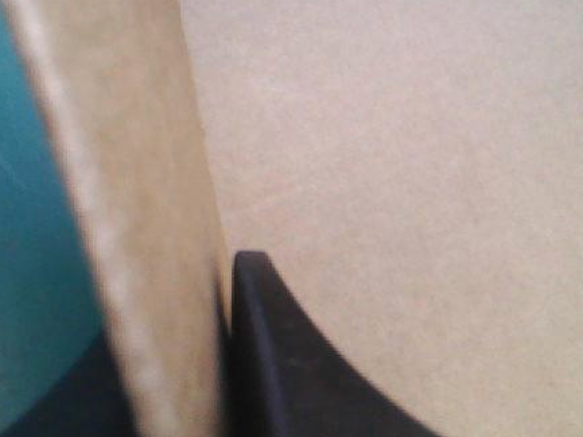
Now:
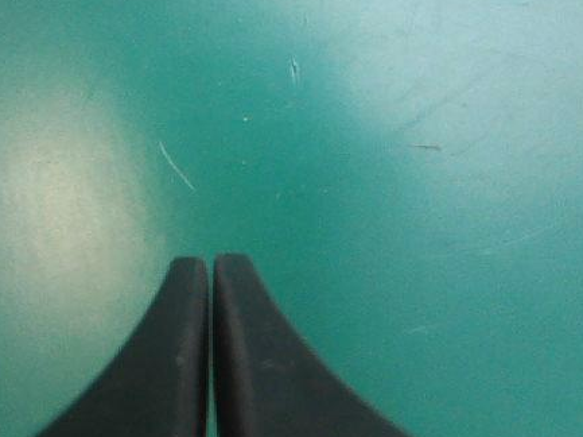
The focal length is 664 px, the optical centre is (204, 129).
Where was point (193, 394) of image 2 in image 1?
on the gripper
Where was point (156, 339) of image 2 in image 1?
on the gripper
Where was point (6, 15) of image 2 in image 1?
out of view
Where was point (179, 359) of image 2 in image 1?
on the gripper
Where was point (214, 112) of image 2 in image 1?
out of view
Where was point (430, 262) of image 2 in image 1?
out of view
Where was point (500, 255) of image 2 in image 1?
out of view
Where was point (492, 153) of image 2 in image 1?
out of view
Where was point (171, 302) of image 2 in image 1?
on the gripper
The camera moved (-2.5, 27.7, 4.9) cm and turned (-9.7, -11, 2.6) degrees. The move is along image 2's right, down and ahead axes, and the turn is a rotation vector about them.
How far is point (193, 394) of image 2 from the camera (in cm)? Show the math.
Match in image 1: it moves with the camera, so can't triangulate
Estimated depth: about 7.6 cm
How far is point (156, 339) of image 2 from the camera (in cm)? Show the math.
Match in image 1: it moves with the camera, so can't triangulate
Estimated depth: about 8.7 cm
